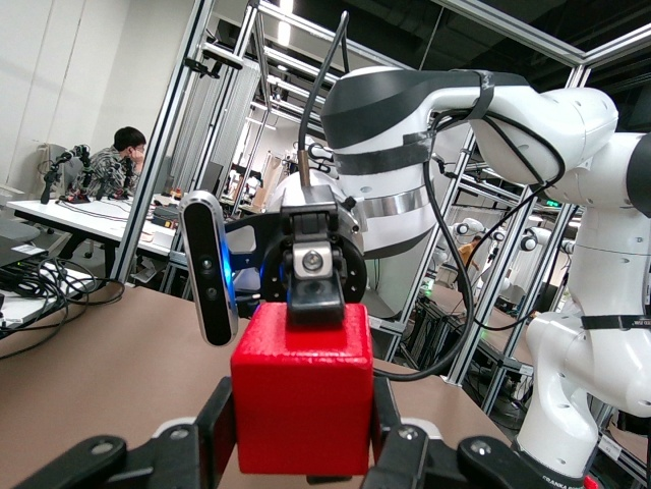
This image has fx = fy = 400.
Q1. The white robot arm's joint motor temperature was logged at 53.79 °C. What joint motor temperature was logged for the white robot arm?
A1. 53.79 °C

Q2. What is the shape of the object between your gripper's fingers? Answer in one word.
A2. Cube

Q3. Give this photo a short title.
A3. Robot Arms in a Lab

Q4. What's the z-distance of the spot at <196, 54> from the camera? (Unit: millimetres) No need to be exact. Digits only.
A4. 1150

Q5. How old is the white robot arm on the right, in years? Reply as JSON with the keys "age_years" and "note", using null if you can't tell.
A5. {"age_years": null, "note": "The arm's age can't be told from the photo."}

